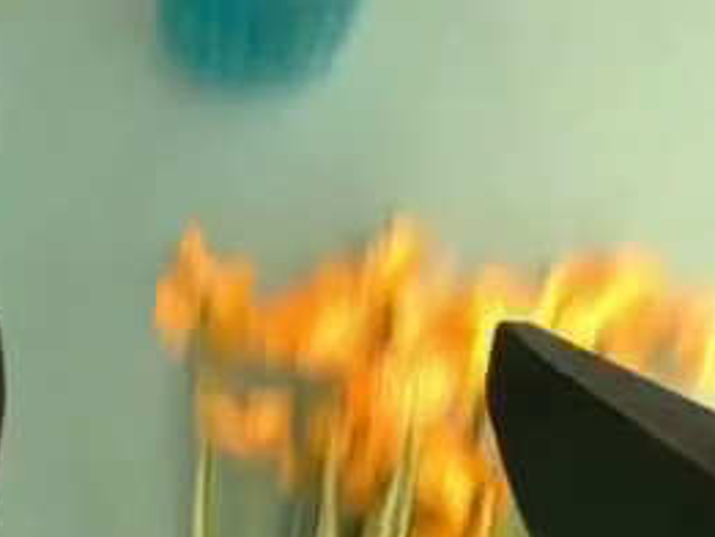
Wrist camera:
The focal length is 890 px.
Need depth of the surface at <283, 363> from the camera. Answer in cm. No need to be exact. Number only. 23
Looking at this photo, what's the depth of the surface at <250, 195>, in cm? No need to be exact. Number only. 24
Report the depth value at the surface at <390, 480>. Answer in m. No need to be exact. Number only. 0.22
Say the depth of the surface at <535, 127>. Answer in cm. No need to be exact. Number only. 26
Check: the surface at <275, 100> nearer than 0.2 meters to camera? No
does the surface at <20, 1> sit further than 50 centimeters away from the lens No
